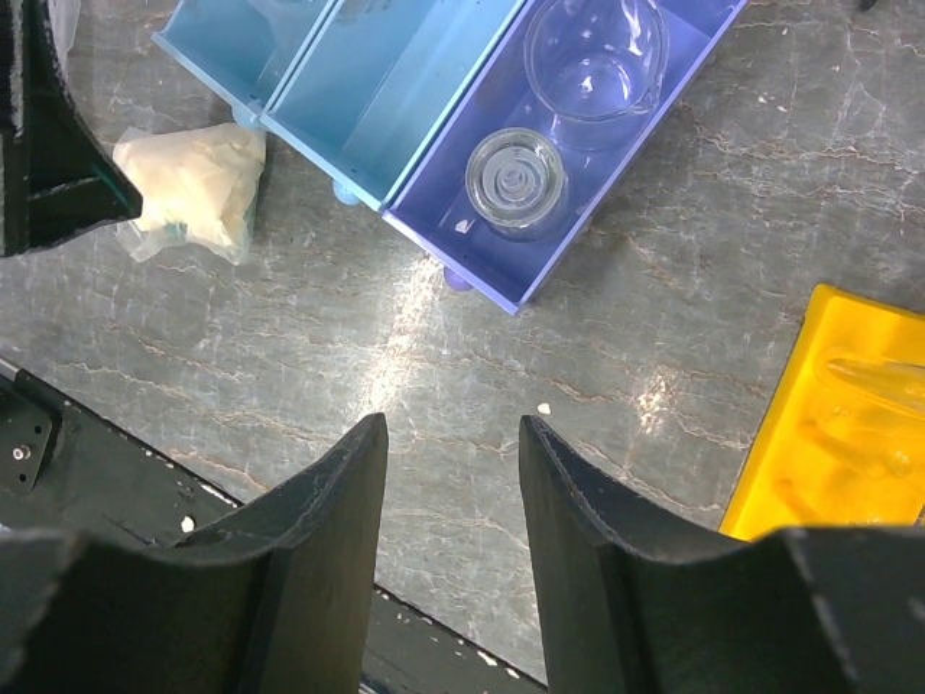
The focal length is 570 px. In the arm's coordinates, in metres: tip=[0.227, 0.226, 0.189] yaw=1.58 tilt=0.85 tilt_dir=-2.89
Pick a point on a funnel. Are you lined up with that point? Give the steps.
Funnel: pixel (516, 180)
Spot straight below the gripper: (535, 369)
Offset right in the picture ≈ 0.005 m, ignoring height (the point only appears left of the landing spot because of the viewpoint)
Offset up in the picture ≈ 0.084 m
Picture right, in the arm's axes = (cos(yaw), sin(yaw)) = (cos(1.58), sin(1.58)) = (-0.009, 1.000)
Picture up, in the arm's axes = (-sin(yaw), cos(yaw)) = (-1.000, -0.009)
Move = offset right × picture right + offset up × picture up = 0.005 × (-0.009, 1.000) + 0.084 × (-1.000, -0.009) = (-0.084, 0.004) m
Target = tip + move = (0.227, 0.226) + (-0.084, 0.004) = (0.143, 0.230) m
Length of the move = √((-0.084)² + 0.004²) = 0.084 m
Lined up (within 0.02 m)? 0.084 ≥ 0.02, so no
